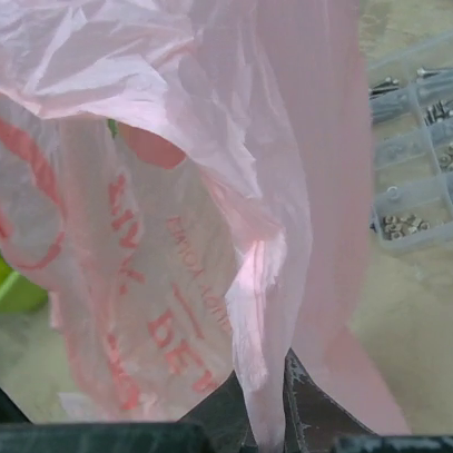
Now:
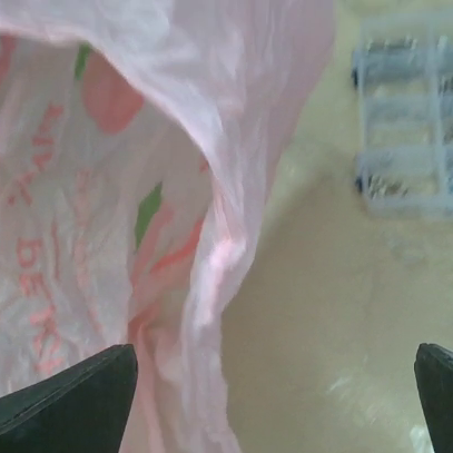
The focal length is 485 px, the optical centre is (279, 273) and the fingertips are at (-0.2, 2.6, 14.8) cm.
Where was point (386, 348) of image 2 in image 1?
[437, 379]
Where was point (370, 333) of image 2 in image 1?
[418, 368]
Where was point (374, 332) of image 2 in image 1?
[422, 365]
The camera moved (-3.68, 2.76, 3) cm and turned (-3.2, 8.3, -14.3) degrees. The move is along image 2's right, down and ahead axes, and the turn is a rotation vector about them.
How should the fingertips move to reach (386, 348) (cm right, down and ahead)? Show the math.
Same point in image 1: (437, 379)
Lens distortion: small
Corrected for the turn = (437, 379) rotated by (3.2, -8.3, 14.3) degrees = (336, 374)
Parallax in x = 336 - 386 = -50 px
Pixels from centre = 336 - 279 = 57 px
Depth = (focal length * move right - pixels from centre * move ahead) / parallax = (485 * (-3.68) - 57 * 3) / (-50) = (-1784.8 - 171) / (-50) = -1955.8 / (-50) = 39.1 cm
Right of the camera = (x - centre x) * depth / focal length = (386 - 279) * 39.1 / 485 = 8.6 cm
Down from the camera = (y - centre y) * depth / focal length = (348 - 273) * 39.1 / 485 = 6.0 cm
Offset = (right, down, depth) - fingertips = (8.6, 6.0, 39.1) - (-0.2, 2.6, 14.8) = (8.8, 3.4, 24.3) cm
Would closing now pinch that exact spot? no
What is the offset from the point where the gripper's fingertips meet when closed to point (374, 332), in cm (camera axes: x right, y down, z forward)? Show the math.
Same point in image 1: (422, 365)
Lens distortion: small
Corrected for the turn = (422, 365) rotated by (3.2, -8.3, 14.3) degrees = (325, 358)
Parallax in x = 325 - 374 = -49 px
Pixels from centre = 325 - 279 = 46 px
Depth = (focal length * move right - pixels from centre * move ahead) / parallax = (485 * (-3.68) - 46 * 3) / (-49) = (-1784.8 - 138) / (-49) = -1922.8 / (-49) = 39.2 cm
Right of the camera = (x - centre x) * depth / focal length = (374 - 279) * 39.2 / 485 = 7.7 cm
Down from the camera = (y - centre y) * depth / focal length = (332 - 273) * 39.2 / 485 = 4.8 cm
Offset = (right, down, depth) - fingertips = (7.7, 4.8, 39.2) - (-0.2, 2.6, 14.8) = (7.9, 2.2, 24.4) cm
Would closing now pinch that exact spot? no
